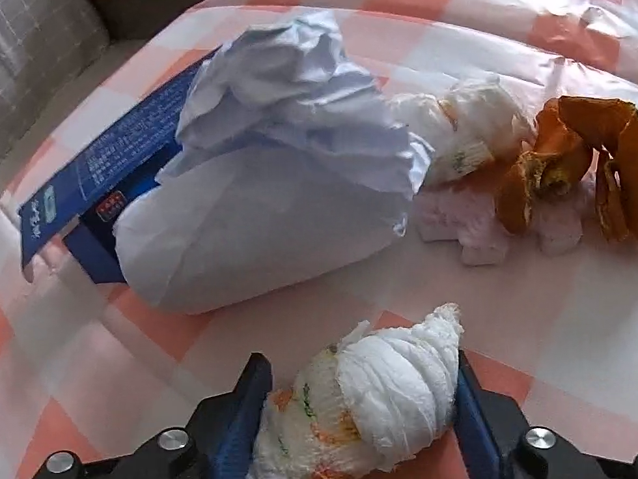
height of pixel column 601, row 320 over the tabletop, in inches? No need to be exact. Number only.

0

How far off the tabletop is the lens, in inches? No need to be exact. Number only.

5

